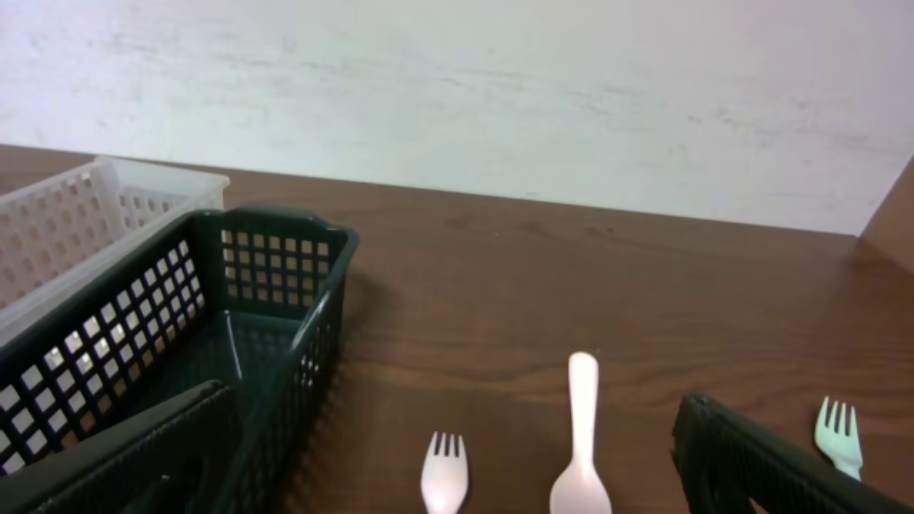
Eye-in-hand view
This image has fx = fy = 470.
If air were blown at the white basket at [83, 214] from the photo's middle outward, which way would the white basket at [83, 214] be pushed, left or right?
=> Left.
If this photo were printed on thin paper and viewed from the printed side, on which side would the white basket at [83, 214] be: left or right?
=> Left.
